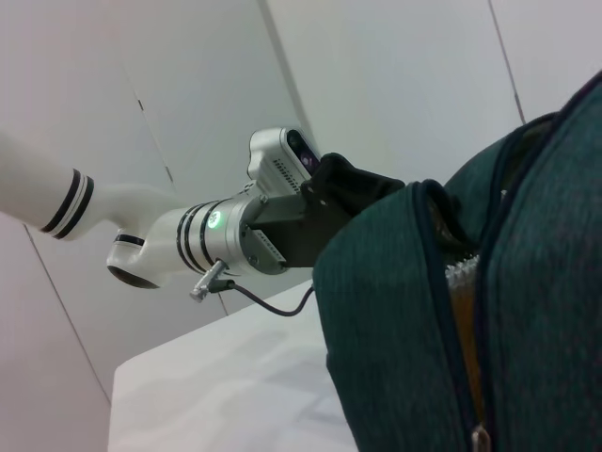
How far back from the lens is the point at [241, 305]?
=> 148.8 centimeters
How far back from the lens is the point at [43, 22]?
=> 131.5 centimeters
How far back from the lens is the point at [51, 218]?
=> 47.7 centimeters
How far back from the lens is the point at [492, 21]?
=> 68.0 centimeters
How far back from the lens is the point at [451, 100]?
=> 80.5 centimeters
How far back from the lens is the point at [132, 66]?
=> 135.4 centimeters
